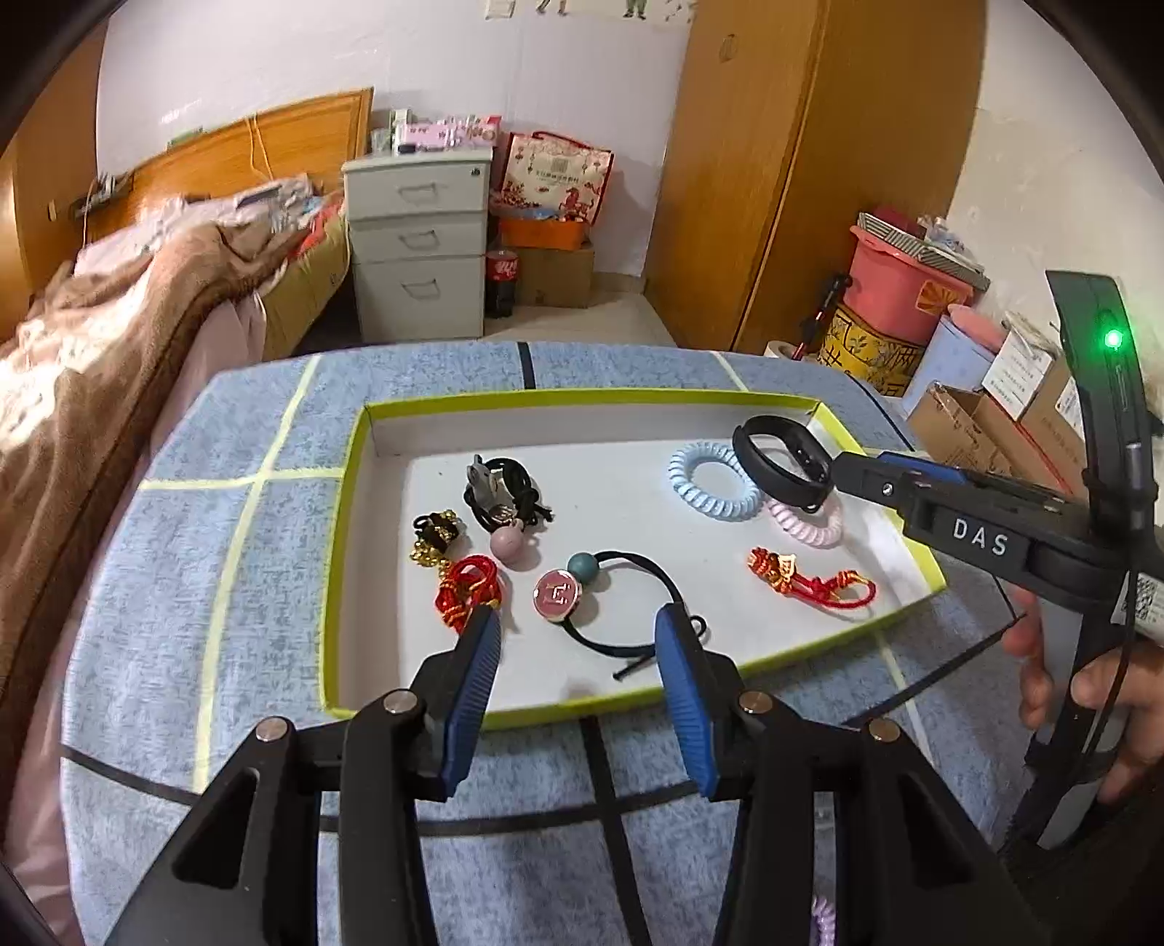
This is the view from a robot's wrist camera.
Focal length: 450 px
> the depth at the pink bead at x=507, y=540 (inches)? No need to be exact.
approximately 7 inches
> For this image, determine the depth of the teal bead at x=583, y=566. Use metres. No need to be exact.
approximately 0.18 metres
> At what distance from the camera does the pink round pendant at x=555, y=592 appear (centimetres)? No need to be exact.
approximately 17 centimetres
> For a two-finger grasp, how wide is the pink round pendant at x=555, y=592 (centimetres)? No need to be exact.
approximately 2 centimetres
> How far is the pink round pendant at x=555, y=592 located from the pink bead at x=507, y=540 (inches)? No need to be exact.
approximately 1 inch
